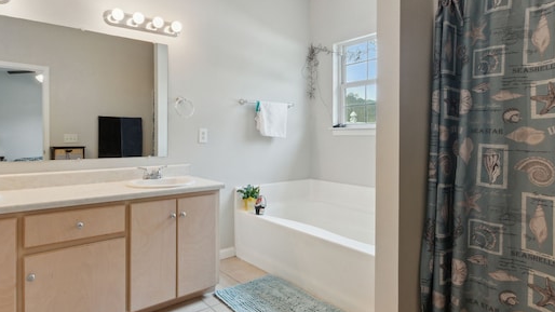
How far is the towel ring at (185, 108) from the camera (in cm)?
265.2
